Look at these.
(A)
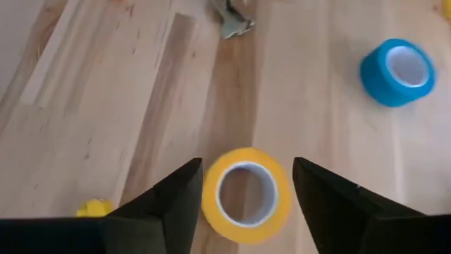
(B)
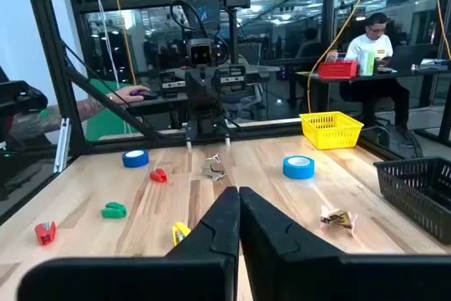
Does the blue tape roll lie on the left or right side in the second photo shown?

right

